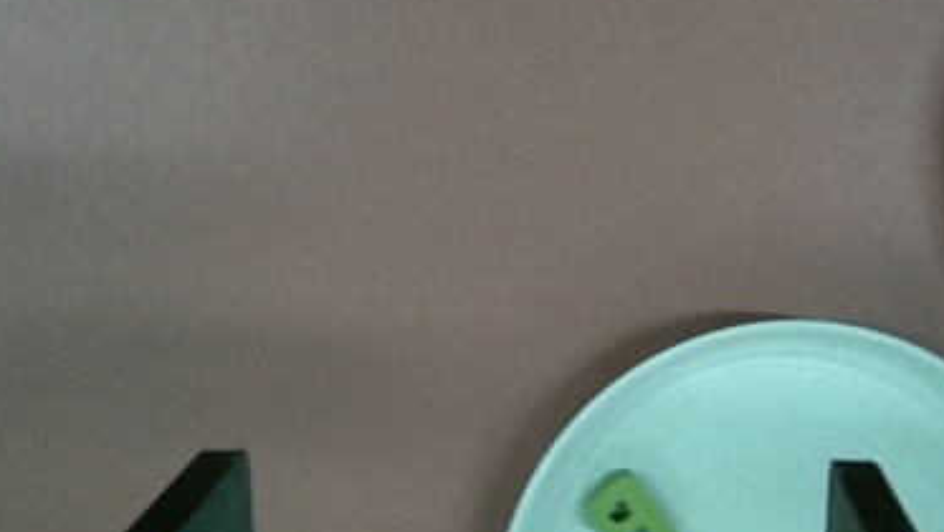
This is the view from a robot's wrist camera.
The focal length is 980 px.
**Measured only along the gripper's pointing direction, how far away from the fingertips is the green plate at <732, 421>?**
About 17.7 cm, forward only.

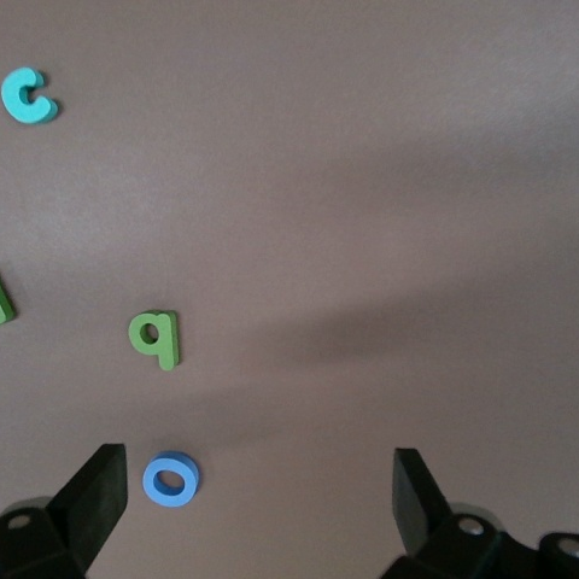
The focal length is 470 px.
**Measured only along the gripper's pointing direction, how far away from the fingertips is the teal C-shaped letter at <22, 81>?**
About 7.8 cm, forward only.

